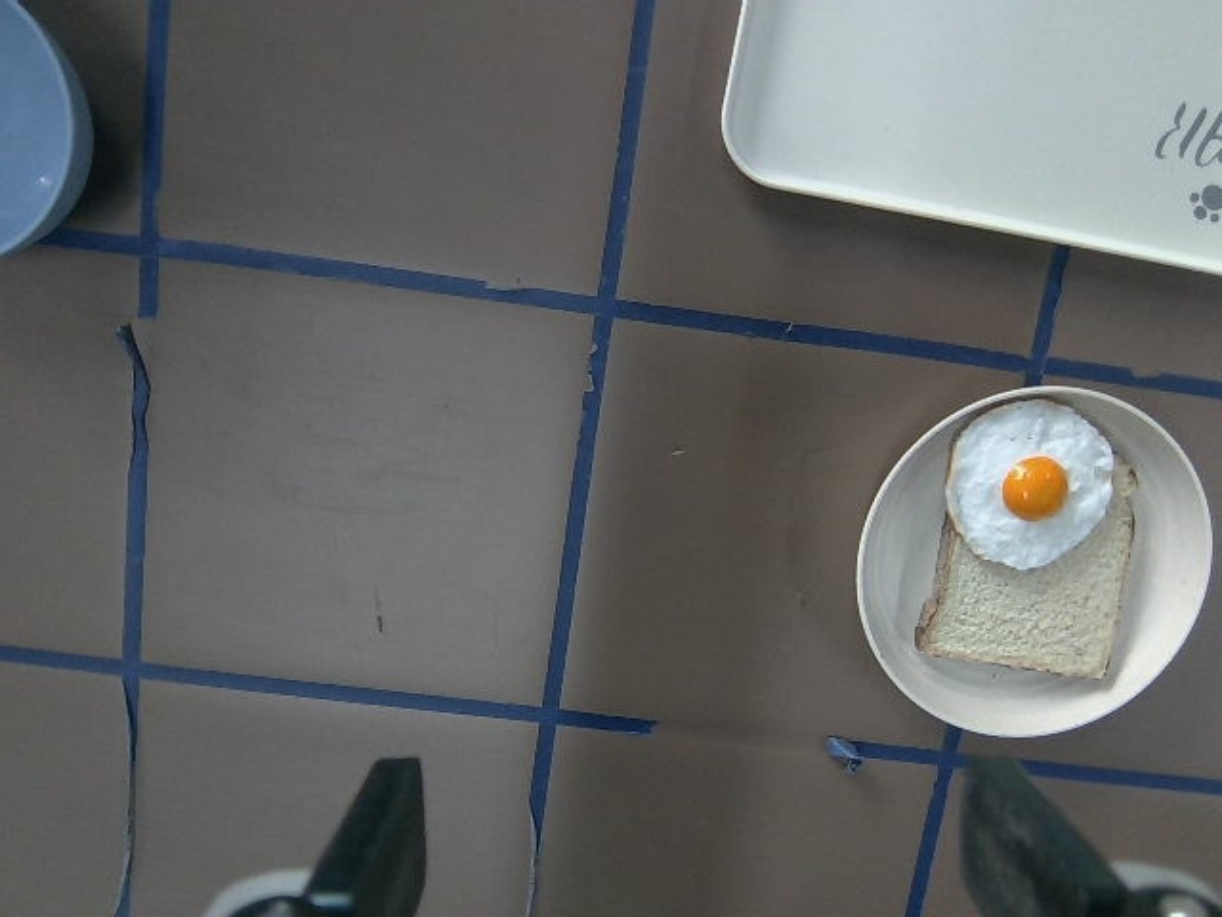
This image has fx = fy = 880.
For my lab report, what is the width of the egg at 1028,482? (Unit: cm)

9.1 cm

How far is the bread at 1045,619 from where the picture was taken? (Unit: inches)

19.5 in

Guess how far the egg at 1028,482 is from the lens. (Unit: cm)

46.4 cm

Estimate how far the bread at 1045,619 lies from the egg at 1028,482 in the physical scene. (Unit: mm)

88 mm

